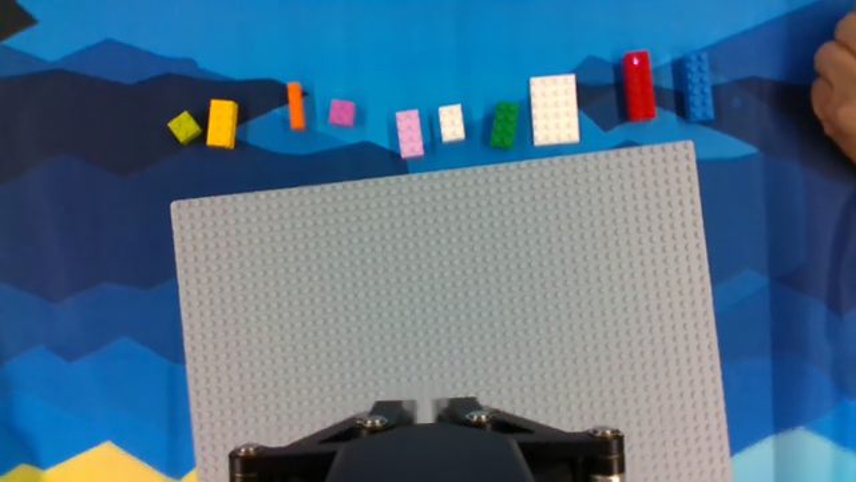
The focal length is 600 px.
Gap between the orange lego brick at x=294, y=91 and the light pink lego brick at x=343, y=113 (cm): 1.6 centimeters
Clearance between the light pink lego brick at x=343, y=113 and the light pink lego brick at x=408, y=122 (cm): 2.6 centimeters
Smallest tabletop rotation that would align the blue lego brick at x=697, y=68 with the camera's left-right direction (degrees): 88°
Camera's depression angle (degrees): 87°
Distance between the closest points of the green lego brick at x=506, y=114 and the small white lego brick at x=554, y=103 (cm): 0.8 centimeters
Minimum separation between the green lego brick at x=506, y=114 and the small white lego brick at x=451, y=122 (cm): 1.6 centimeters
